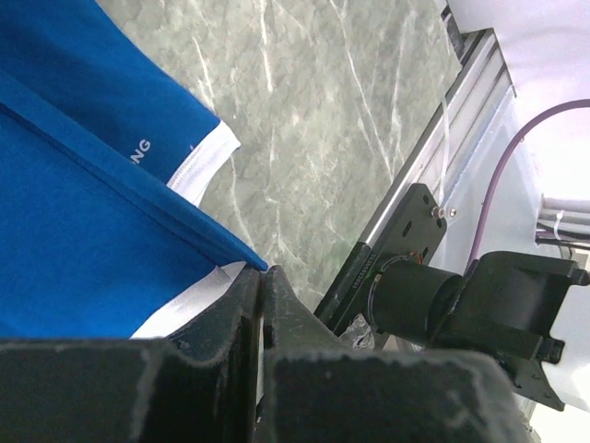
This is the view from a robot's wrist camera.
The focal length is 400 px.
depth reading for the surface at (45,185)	17.3 centimeters
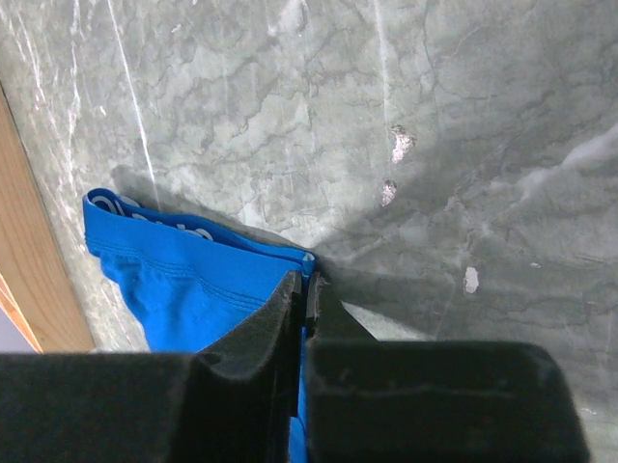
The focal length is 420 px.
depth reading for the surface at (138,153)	20.4 centimeters
